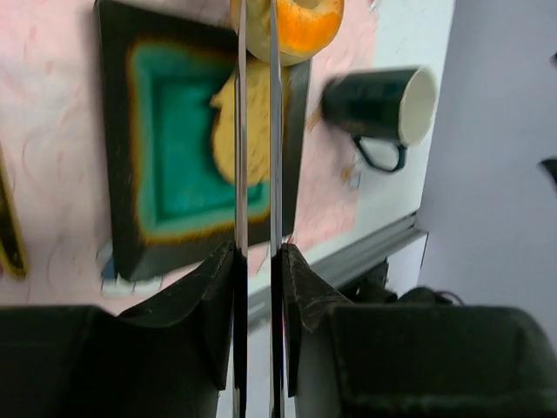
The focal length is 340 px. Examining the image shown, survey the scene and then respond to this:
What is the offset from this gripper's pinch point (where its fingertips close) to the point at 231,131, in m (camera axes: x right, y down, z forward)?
(-0.029, -0.086, 0.141)

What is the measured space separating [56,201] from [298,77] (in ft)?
0.801

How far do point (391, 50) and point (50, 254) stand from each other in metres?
0.498

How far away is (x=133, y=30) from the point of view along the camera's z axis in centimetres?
22.8

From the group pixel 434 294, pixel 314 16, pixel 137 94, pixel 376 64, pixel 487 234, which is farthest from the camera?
pixel 487 234

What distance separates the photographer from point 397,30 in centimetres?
49.7

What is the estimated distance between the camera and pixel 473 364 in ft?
0.099

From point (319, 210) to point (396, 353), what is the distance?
446mm

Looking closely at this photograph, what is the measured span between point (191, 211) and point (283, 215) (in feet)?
0.372

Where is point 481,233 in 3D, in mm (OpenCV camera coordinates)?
(446, 46, 720)

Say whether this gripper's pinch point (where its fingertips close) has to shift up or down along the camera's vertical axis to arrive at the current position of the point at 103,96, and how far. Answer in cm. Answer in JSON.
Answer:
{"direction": "up", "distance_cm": 9.4}

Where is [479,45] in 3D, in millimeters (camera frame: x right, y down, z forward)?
(392, -314, 637)

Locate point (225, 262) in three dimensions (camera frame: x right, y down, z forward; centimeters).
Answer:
(-1.6, 1.8, 12.0)

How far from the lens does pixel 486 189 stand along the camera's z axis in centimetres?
69.1

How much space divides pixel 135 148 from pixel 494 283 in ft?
2.534

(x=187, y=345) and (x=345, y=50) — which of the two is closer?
(x=187, y=345)

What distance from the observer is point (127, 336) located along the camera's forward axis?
0.044 meters

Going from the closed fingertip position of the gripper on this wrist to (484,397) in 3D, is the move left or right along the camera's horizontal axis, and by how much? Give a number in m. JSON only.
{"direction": "right", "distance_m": 0.023}

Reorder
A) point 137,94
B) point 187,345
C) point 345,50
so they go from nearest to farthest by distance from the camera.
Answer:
point 187,345 → point 137,94 → point 345,50

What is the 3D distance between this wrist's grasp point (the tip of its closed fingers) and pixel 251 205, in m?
0.213

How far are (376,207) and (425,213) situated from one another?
0.864 ft

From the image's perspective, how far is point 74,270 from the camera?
0.263m

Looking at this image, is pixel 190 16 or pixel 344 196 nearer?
pixel 190 16

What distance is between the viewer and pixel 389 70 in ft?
1.195

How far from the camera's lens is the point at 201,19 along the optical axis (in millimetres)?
257

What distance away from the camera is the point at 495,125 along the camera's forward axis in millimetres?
654
